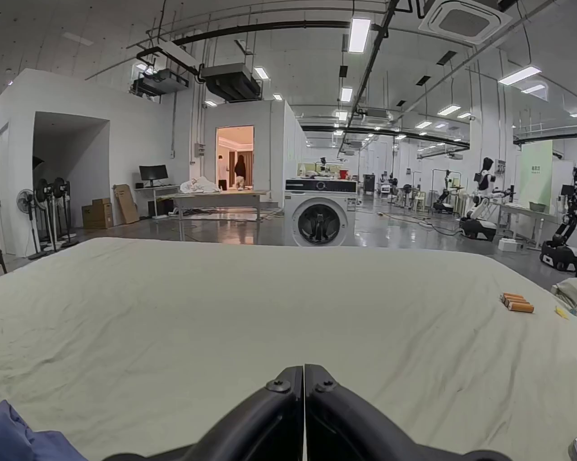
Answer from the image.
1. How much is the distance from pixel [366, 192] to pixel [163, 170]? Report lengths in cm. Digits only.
575
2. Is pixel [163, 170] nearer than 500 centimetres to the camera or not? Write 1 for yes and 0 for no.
0
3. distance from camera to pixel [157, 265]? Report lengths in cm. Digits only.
79
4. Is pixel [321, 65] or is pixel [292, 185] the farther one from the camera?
pixel [321, 65]
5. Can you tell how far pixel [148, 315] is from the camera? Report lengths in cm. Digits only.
48
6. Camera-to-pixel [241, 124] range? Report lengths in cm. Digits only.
684
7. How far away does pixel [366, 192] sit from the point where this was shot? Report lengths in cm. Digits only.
757
